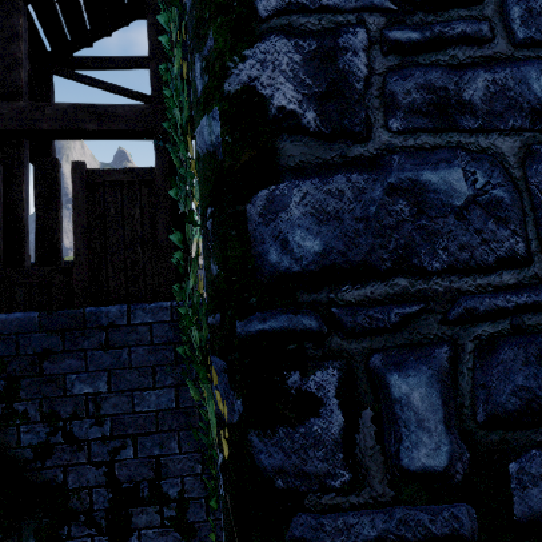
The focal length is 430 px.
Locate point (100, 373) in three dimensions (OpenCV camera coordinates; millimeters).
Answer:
(-1491, 884, 3591)

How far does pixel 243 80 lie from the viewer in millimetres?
1964

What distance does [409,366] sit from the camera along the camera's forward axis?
1888 mm

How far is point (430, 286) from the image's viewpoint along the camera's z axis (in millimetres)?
1936

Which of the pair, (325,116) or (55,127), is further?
(55,127)

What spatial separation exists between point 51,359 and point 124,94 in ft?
16.1

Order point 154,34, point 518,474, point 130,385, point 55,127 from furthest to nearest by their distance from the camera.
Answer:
point 154,34 > point 55,127 > point 130,385 > point 518,474

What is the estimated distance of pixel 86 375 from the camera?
11.7ft

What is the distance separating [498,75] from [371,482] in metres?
1.87

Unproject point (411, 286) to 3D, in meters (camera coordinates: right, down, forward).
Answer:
(0.58, 0.06, 1.92)

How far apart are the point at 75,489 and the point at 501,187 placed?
371 cm

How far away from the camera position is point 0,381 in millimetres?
3386

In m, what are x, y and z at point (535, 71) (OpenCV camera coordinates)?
(1.20, -0.93, 2.11)

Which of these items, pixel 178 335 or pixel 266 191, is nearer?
pixel 266 191

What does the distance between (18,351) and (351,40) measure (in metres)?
3.41

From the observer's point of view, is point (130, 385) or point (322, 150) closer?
point (322, 150)

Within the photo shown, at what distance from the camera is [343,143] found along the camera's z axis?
1.94 metres

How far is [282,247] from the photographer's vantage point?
1.88 meters

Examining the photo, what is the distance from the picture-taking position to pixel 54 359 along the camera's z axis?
3.50 metres

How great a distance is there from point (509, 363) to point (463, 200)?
27.8 inches

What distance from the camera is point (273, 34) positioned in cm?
194

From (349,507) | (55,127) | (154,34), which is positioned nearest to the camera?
(349,507)

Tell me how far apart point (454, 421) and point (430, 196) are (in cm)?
94
